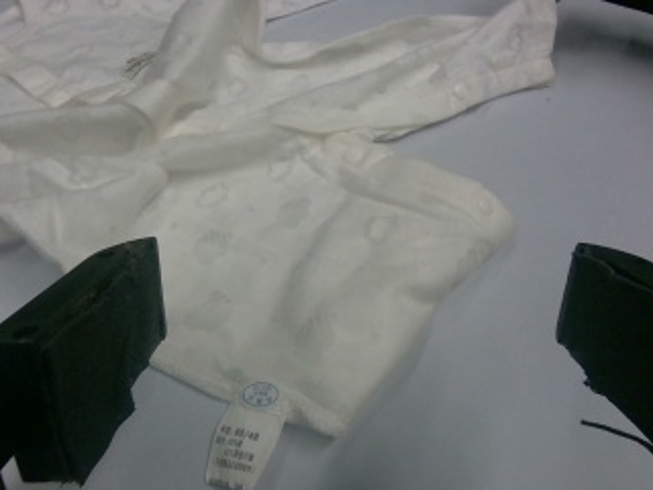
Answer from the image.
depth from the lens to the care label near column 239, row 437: 14 cm
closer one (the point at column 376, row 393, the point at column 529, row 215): The point at column 376, row 393
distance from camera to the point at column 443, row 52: 34 cm
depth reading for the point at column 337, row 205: 22 cm
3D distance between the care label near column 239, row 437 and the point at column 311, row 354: 4 cm
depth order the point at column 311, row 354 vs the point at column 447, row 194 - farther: The point at column 447, row 194
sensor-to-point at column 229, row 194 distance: 21 cm
